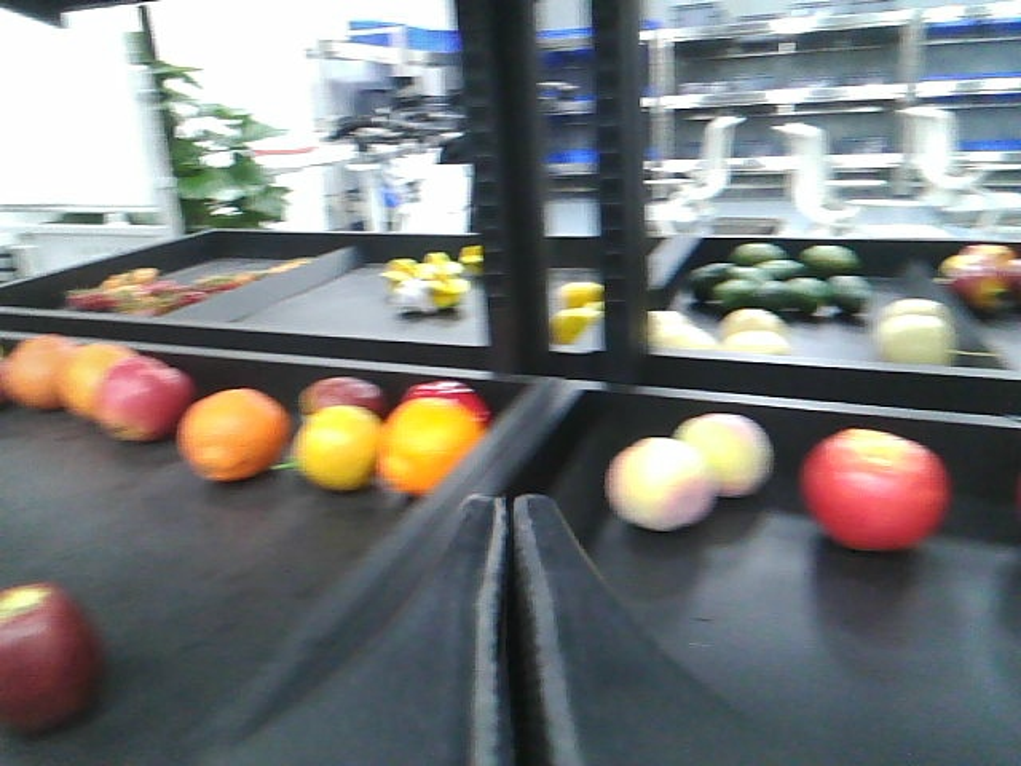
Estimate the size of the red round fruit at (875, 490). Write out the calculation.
True size ≈ 9.1 cm
Edge pixels: (875, 431), (875, 549)
Size in the image = 549 - 431 = 118 px
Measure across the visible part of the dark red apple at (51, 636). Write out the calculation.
True size ≈ 8.3 cm
Edge pixels: (51, 584), (51, 726)
Size in the image = 726 - 584 = 142 px
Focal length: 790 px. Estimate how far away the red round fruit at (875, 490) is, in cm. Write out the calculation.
Distance from the camera = focal length · true size / size in the image = 790 · 9.1 / 118 = 60.9 cm
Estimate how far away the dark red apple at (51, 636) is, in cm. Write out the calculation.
Distance from the camera = focal length · true size / size in the image = 790 · 8.3 / 142 = 46.2 cm
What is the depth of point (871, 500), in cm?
59.2
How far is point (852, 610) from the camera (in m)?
0.562
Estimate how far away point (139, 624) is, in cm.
58.4
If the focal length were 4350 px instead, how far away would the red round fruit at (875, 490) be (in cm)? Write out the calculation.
Distance from the camera = focal length · true size / size in the image = 4350 · 9.1 / 118 = 335.5 cm
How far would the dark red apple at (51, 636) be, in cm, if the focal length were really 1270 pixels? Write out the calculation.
Distance from the camera = focal length · true size / size in the image = 1270 · 8.3 / 142 = 74.2 cm
